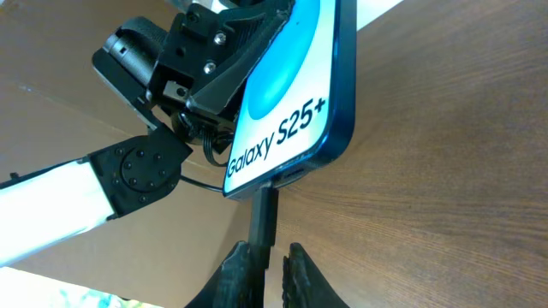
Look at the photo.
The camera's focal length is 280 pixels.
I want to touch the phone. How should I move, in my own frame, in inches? 0.3 to the right, then 1.9 up, then 0.4 forward
